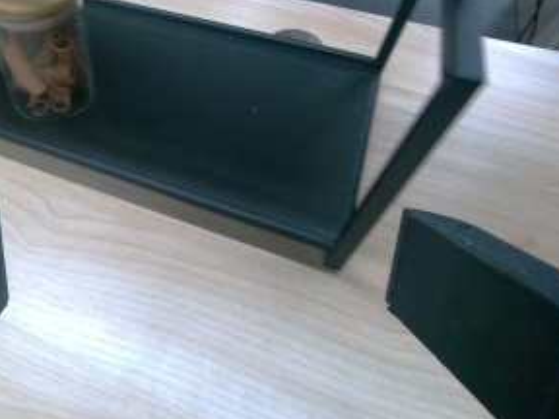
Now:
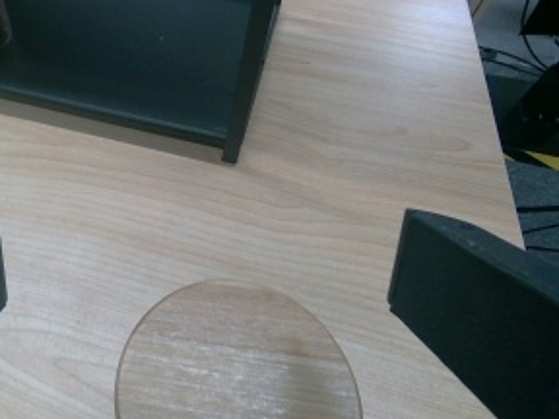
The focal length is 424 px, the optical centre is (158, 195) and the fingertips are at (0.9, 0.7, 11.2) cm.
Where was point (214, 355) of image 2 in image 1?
out of view
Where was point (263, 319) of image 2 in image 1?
out of view
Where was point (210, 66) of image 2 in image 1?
[310, 148]
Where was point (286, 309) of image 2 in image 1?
out of view
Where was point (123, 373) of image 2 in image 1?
out of view
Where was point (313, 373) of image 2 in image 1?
out of view
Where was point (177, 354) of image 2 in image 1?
out of view
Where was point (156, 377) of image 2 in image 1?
out of view
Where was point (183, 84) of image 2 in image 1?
[281, 169]
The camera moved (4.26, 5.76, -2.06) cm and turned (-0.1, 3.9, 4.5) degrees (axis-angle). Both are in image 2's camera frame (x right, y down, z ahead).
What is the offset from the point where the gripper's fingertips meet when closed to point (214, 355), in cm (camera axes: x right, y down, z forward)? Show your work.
Match in image 1: out of view, so can't triangulate
Depth by eye ≈ 12.1 cm
Right of the camera = (x - centre x) × depth / focal length = (214 - 158) × 12.1 / 424 = 1.6 cm
Down from the camera = (y - centre y) × depth / focal length = (355 - 195) × 12.1 / 424 = 4.6 cm
From the fingertips = (right, down, depth) - fingertips = (1.6, 4.6, 12.1) - (0.9, 0.7, 11.2) = (0.7, 3.9, 0.9) cm
If I closed now, would that point be between the fingertips? no
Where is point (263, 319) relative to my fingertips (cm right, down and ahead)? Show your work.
Match in image 1: out of view, so can't triangulate
Depth by eye ≈ 12.8 cm
Right of the camera = (x - centre x) × depth / focal length = (263 - 158) × 12.8 / 424 = 3.2 cm
Down from the camera = (y - centre y) × depth / focal length = (319 - 195) × 12.8 / 424 = 3.7 cm
From the fingertips = (right, down, depth) - fingertips = (3.2, 3.7, 12.8) - (0.9, 0.7, 11.2) = (2.3, 3.0, 1.6) cm
If I closed now, would that point be between the fingertips? no
